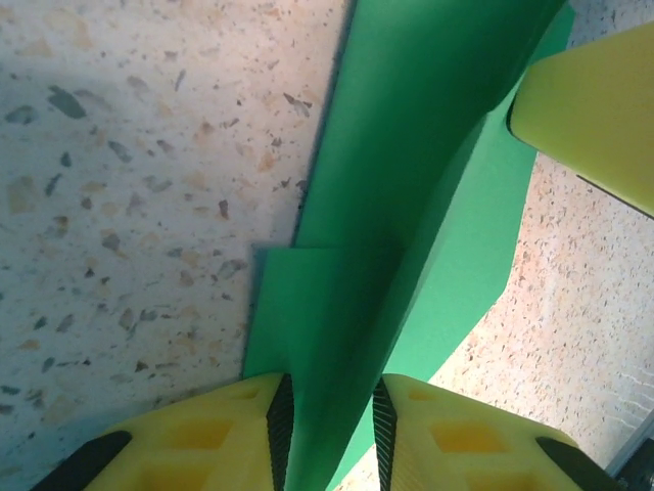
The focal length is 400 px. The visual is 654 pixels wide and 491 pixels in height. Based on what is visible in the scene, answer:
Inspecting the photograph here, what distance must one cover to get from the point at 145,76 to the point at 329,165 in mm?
39

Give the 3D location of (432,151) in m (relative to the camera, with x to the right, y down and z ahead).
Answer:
(0.027, -0.024, 0.101)

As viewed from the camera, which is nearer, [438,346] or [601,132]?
[601,132]

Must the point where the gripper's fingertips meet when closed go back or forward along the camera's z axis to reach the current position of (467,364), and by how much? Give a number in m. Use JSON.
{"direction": "forward", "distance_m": 0.050}

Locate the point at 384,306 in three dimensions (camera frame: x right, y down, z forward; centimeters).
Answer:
(1.5, 1.6, 10.2)

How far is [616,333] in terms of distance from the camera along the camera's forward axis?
24.4 cm

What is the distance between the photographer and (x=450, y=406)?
7.2 centimetres

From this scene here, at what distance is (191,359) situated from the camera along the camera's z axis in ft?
0.26

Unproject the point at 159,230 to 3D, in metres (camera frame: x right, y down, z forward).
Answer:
(-0.029, -0.003, 0.070)

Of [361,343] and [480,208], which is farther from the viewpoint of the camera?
[480,208]

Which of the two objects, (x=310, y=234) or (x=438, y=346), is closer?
(x=310, y=234)

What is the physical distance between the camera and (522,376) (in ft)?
0.57

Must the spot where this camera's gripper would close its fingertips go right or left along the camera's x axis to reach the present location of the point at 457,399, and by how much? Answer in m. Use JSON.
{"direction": "right", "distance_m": 0.023}

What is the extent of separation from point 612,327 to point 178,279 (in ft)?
0.85

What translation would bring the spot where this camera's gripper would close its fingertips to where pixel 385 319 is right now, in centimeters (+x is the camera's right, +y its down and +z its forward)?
(1.4, -1.5, 0.7)

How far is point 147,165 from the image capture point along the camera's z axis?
0.07 meters

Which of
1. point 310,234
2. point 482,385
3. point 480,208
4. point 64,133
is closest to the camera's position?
point 64,133

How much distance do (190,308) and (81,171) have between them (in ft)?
0.10

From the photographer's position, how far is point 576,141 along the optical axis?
0.07 meters

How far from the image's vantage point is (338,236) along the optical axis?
9.1 centimetres

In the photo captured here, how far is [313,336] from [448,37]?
79 millimetres

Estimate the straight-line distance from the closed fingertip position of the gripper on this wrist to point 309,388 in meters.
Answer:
0.007

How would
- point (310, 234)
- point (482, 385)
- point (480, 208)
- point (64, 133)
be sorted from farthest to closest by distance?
point (482, 385) > point (480, 208) > point (310, 234) > point (64, 133)

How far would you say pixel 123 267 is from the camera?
0.222 ft

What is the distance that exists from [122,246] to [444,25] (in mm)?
87

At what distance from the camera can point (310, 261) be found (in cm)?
8.9
